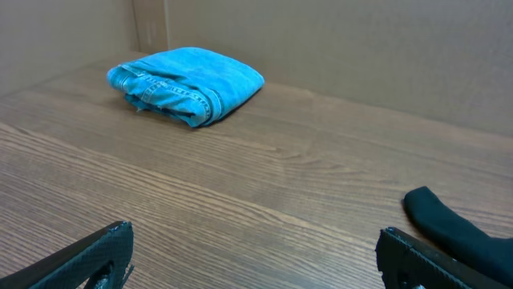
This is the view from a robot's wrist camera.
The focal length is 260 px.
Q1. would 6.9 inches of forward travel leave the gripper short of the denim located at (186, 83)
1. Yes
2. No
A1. 1.

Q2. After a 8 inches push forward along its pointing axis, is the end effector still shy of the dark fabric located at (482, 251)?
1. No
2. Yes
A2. 1.

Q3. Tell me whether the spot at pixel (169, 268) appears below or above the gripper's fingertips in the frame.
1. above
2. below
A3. 2.

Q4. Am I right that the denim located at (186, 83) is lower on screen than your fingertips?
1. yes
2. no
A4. 2.

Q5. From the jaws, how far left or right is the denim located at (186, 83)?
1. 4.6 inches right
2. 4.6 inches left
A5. 2.

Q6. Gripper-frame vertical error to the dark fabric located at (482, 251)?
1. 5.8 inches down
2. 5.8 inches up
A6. 1.

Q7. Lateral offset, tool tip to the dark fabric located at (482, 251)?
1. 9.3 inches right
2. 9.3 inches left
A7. 1.

